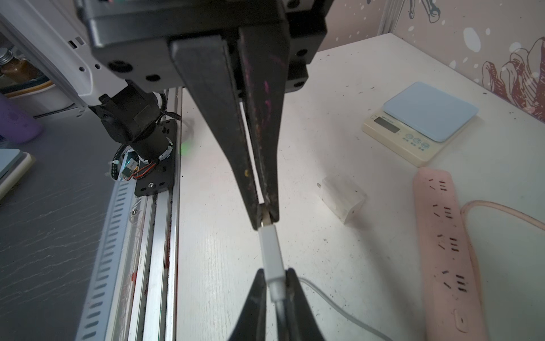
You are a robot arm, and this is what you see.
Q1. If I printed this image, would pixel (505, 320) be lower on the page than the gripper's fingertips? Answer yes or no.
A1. yes

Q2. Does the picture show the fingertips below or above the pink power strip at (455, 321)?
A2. above

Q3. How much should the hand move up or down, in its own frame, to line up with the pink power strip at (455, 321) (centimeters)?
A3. 13.7 cm down

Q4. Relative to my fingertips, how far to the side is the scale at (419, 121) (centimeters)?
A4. 27.1 cm to the right

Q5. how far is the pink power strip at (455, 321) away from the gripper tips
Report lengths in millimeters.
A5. 240 mm

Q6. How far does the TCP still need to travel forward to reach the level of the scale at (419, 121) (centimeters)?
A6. 29.8 cm

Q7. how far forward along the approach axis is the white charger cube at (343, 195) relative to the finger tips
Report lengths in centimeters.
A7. 16.3 cm

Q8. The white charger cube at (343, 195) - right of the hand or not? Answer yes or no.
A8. yes

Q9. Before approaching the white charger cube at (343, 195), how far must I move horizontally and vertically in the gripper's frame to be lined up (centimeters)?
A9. 9.7 cm to the right and 6.4 cm down

